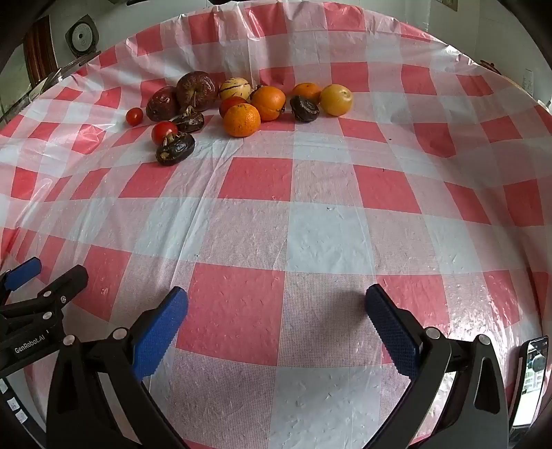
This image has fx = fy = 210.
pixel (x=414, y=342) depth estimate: 57 millimeters.
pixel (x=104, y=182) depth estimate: 185 millimeters.
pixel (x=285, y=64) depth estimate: 244 millimeters.
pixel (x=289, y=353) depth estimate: 96 millimeters.
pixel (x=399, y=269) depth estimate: 121 millimeters.
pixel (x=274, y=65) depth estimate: 250 millimeters.
